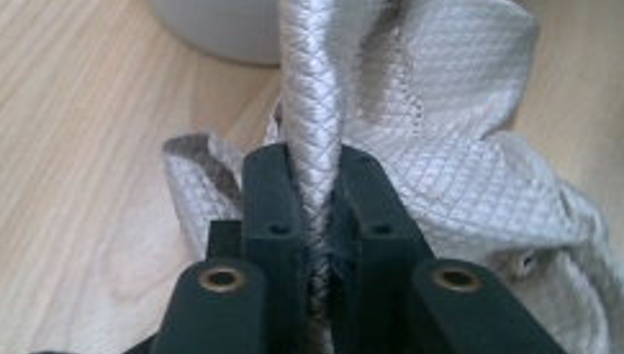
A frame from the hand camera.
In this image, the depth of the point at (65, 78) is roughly 15.4 cm.
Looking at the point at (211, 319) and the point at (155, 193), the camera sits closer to the point at (211, 319).
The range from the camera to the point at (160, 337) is 6.1 cm.
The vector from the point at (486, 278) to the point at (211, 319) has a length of 3.5 cm.
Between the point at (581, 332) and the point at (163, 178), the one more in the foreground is the point at (581, 332).
